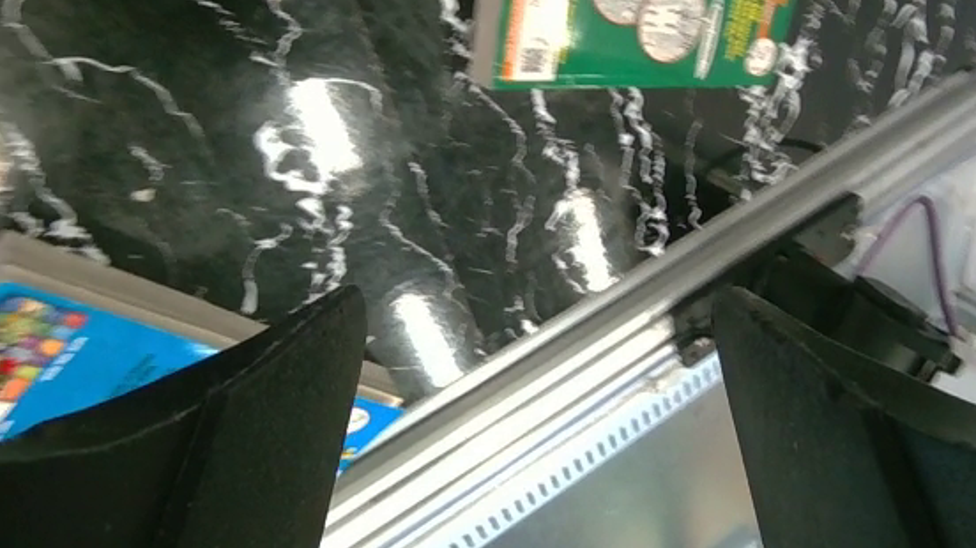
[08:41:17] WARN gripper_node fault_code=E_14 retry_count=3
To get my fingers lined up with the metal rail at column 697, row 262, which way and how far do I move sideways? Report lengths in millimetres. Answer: Maybe 107 mm to the right.
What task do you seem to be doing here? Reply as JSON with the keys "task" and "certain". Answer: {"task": "moving an open gripper over a surface, perhaps to handle one of the items on it", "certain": false}
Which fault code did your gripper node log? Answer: The logged fault code is E_14.
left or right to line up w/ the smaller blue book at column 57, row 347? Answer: Confirmed: left.
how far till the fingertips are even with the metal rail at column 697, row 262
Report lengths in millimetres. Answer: The metal rail at column 697, row 262: 219 mm.
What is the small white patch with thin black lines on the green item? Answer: It looks like a barcode.
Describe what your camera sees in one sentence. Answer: Two dark gripper fingers reach over a shiny metal rail and a black surface with white marbling, where a green item and a blue item lie.
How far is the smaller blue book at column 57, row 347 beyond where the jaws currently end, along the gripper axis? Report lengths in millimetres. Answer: 47 mm more.
